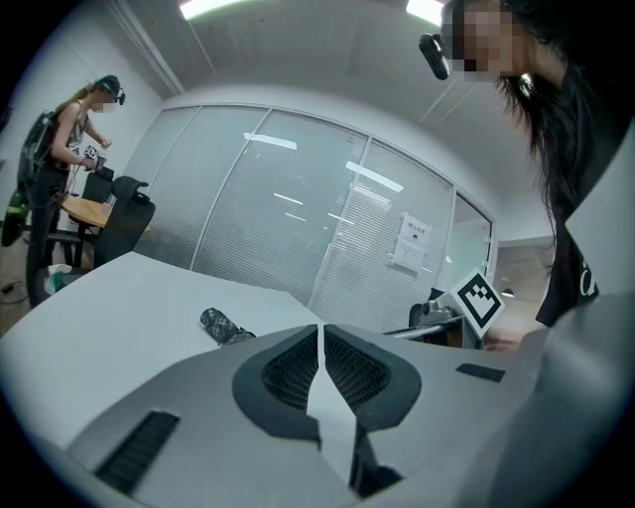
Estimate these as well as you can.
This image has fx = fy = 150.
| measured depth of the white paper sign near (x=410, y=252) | 46.2 inches |
